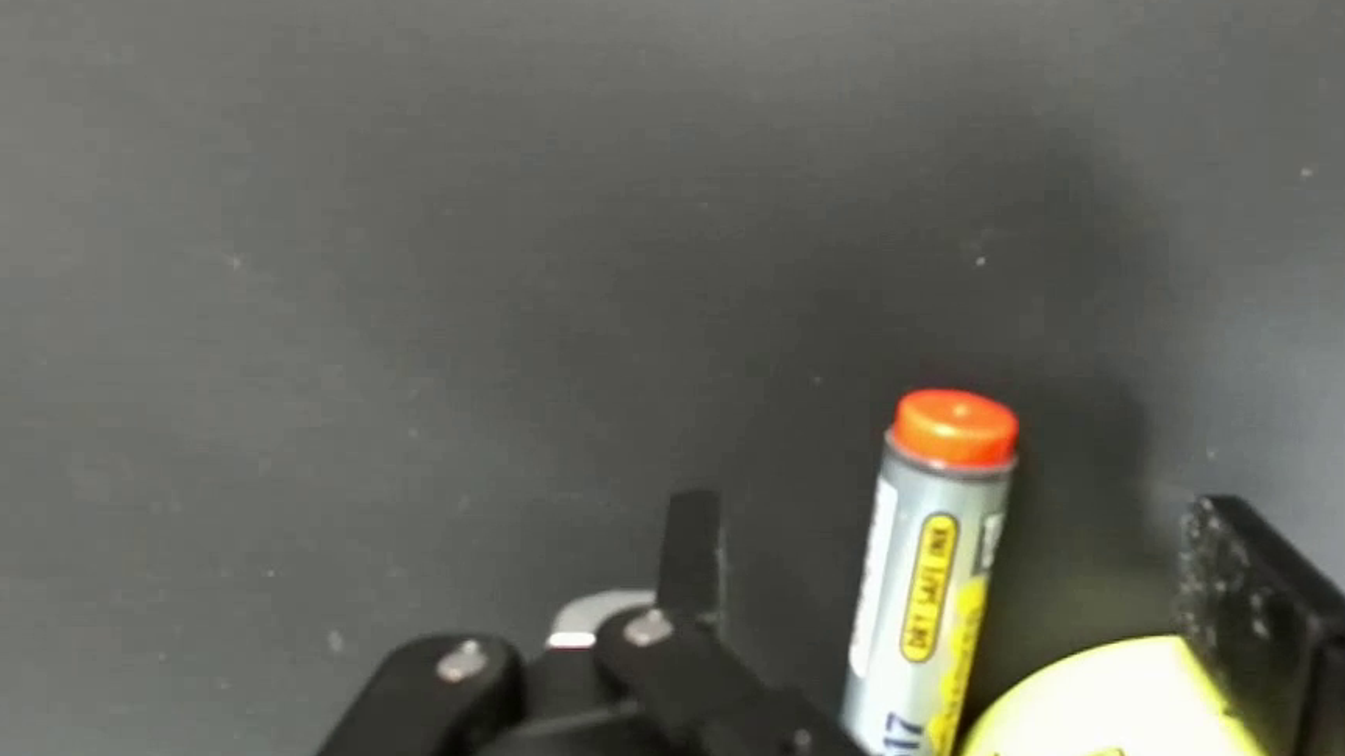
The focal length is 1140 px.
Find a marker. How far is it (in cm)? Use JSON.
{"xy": [949, 443], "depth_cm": 15.9}
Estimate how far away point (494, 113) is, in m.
0.166
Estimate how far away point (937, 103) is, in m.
0.160
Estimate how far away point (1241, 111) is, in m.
0.157
